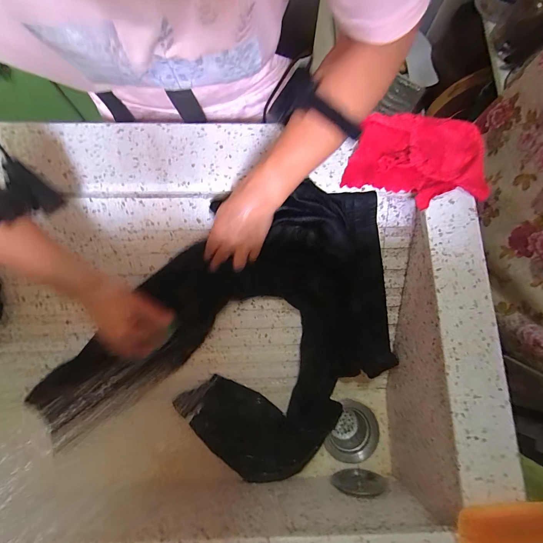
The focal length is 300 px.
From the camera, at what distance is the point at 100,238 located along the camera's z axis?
46.4 centimetres

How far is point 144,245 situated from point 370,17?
39.6cm

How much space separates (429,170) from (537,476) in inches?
17.74

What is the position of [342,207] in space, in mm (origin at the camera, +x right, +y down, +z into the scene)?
(103, -93, 438)

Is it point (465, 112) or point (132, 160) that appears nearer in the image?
point (132, 160)

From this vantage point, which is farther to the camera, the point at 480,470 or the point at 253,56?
the point at 480,470

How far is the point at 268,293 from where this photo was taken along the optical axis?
499 millimetres

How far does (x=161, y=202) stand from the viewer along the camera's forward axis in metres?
0.45

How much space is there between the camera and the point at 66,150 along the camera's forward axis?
17.30 inches

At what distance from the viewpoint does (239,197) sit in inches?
15.08

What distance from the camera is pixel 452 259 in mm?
412

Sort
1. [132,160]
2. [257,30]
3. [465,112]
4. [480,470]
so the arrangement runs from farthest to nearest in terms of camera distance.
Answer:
1. [465,112]
2. [132,160]
3. [480,470]
4. [257,30]

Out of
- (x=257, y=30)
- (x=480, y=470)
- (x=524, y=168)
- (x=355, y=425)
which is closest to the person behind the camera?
(x=257, y=30)

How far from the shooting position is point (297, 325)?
520 millimetres

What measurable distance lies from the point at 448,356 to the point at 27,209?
53.4 cm

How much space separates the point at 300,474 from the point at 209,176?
0.53m

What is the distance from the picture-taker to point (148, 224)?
460 mm

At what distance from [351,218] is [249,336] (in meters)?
0.26

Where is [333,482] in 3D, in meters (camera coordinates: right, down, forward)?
(0.105, 0.356, 0.508)

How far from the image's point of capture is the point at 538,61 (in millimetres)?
467

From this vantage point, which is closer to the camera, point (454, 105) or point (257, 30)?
point (257, 30)

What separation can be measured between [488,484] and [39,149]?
73.9 cm

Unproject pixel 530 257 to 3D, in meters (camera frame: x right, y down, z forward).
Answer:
(0.408, -0.023, 0.476)
